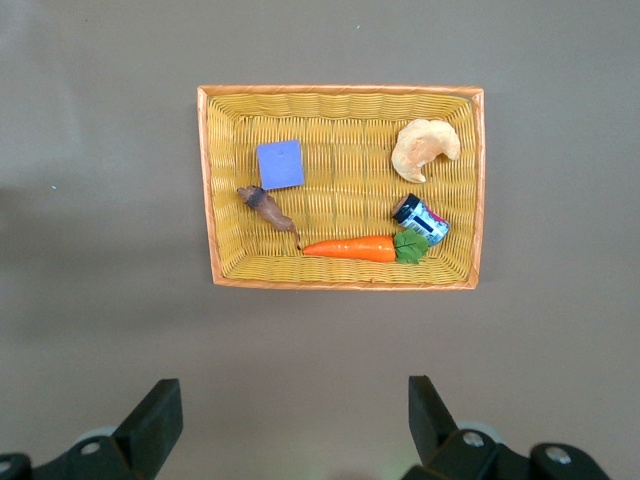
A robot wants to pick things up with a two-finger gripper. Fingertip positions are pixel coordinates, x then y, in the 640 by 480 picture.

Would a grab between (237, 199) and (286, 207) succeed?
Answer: Yes

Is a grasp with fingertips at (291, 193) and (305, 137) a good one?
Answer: Yes

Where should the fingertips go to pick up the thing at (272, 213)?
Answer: [[265, 140], [282, 193]]

